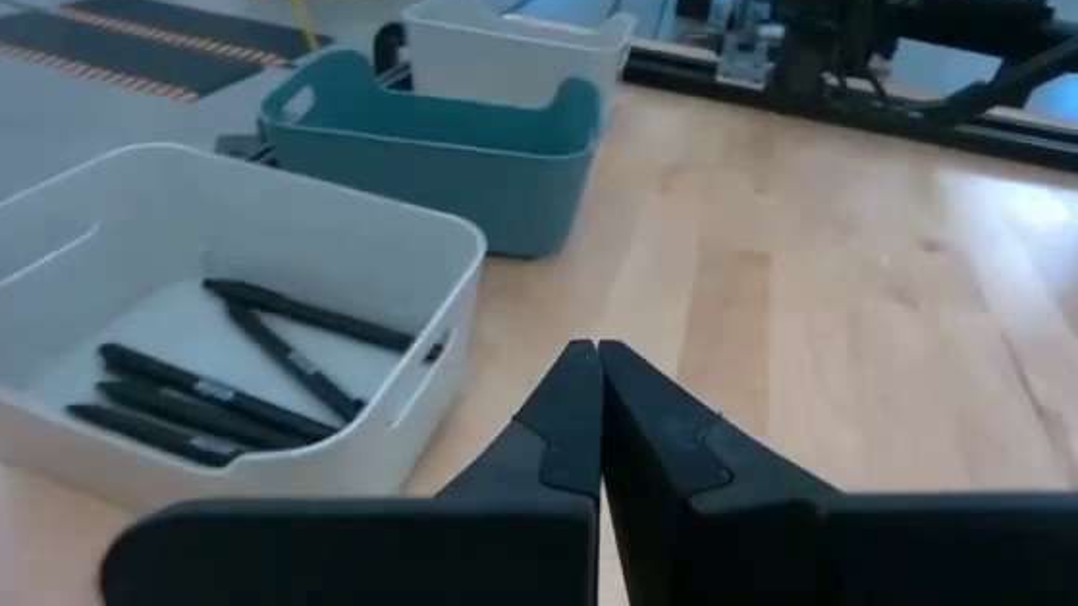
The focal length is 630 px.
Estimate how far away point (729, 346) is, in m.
0.345
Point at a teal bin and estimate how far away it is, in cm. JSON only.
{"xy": [481, 161], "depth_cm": 33.9}
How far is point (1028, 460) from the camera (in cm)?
29.6
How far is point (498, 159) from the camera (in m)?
0.337
